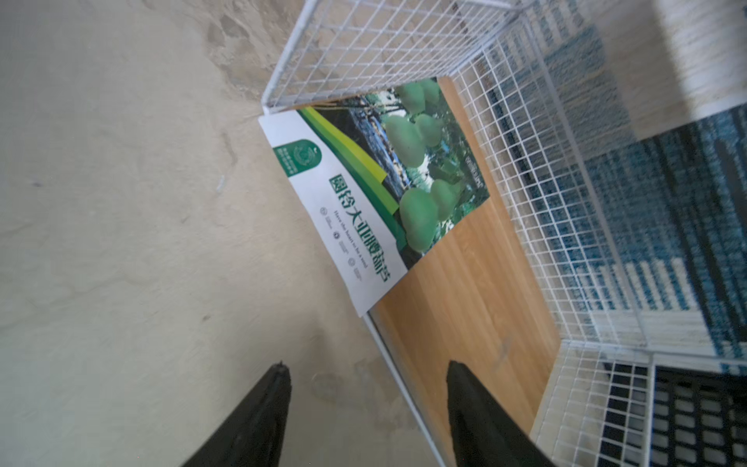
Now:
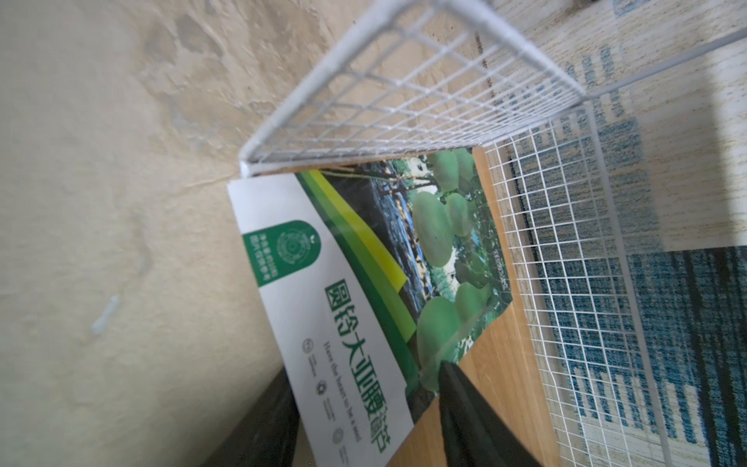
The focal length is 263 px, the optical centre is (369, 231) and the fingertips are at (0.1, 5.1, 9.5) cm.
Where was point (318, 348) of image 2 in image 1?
[330, 213]
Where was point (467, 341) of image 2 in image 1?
[448, 223]
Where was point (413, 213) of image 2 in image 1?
[386, 131]
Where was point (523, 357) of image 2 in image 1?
[507, 243]
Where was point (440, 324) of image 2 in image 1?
[417, 205]
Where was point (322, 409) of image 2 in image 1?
[339, 246]
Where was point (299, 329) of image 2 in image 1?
[316, 201]
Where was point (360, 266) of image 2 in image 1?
[351, 166]
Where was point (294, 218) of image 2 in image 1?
[301, 137]
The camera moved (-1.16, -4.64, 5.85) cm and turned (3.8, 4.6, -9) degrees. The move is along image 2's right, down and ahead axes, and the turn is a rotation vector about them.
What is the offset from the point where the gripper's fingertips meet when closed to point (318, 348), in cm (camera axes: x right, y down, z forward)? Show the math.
Match in image 1: (330, 213)
Lens distortion: small
With the camera's turn undone = (330, 213) rotated by (-3.8, -4.6, 9) degrees = (310, 223)
Parallax in y = 223 − 348 = -125 px
Pixels from centre = 223 − 231 = -8 px
Depth = (focal length × move down − pixels from centre × move ahead) / parallax = (263 × (-4.64) − (-8) × 5.85) / (-125) = (-1220.32 − (-46.8)) / (-125) = -1173.52 / (-125) = 9.4 cm
Right of the camera ≈ -1.8 cm
Down from the camera ≈ 3.9 cm
Offset = (right, down, depth) − fingertips = (-1.8, 3.9, 9.4) − (0.1, 5.1, 9.5) = (-1.9, -1.2, -0.1) cm
Between the fingers? maybe
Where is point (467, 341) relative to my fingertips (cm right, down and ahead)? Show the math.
Match in image 1: (448, 223)
Lens distortion: small, but non-square pixels can throw off triangulation
Depth ≈ 15.5 cm
Right of the camera ≈ 5.8 cm
Down from the camera ≈ 6.1 cm
Offset = (right, down, depth) − fingertips = (5.8, 6.1, 15.5) − (0.1, 5.1, 9.5) = (5.7, 1.0, 6.0) cm
Between the fingers? no
